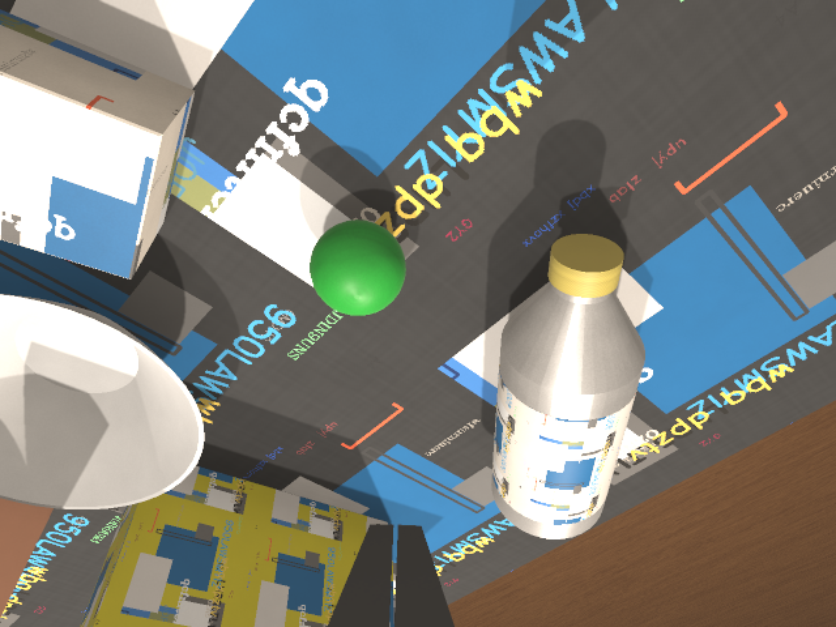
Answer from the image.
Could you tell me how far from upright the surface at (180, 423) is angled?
42°.
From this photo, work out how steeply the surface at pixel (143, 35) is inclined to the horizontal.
0°.
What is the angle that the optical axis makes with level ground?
51°.
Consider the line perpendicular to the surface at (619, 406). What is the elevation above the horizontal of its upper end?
60°.
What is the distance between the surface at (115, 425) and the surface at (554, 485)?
9.4 inches.
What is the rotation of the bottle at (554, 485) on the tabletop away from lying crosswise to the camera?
88°.
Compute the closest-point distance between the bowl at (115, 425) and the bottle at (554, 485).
5.7 inches.
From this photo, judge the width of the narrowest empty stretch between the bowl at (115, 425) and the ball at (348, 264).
2.8 inches.
